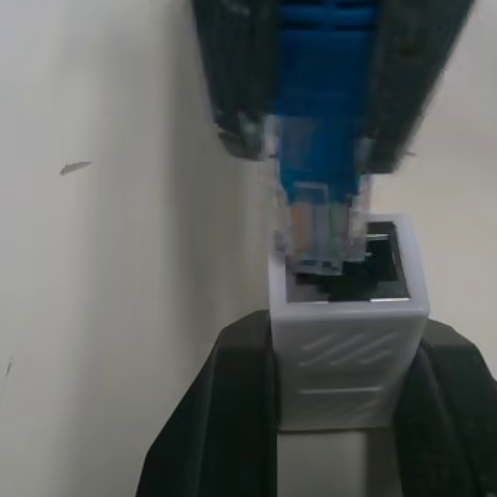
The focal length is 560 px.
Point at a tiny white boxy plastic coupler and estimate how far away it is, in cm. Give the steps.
Pixel: (348, 348)
Edges: (272, 328), (428, 317)
Span in pixels = √((428 - 272)² + (328 - 317)²) = 156 px
Physical span ≈ 2.0 cm
Distance from the camera = focal length · physical span / span in pixels = 560 · 2.0 / 156 = 7.2 cm
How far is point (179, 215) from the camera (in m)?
0.12
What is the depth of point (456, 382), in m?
0.07
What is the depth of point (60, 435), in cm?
9.8
